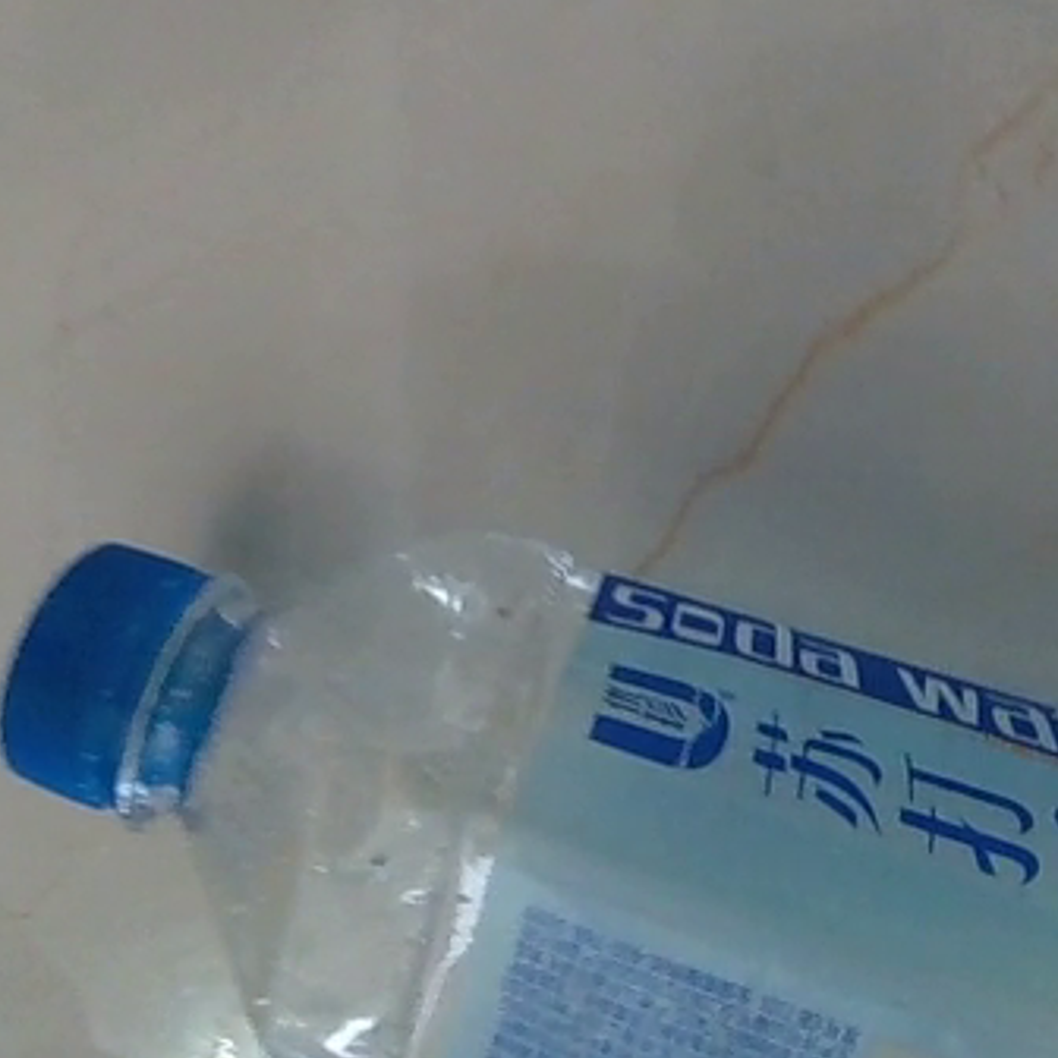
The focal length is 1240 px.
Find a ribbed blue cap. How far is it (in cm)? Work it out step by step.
Position in the image: (89, 647)
Edge pixels: (41, 784), (138, 552)
Span in the image = √((138 − 41)² + (784 − 552)²) = 251 px
Physical span ≈ 3.0 cm
Depth = focal length × physical span / span in the image = 1240 × 3.0 / 251 = 14.8 cm
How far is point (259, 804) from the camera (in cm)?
13.7
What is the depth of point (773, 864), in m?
0.117
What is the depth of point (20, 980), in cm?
20.9
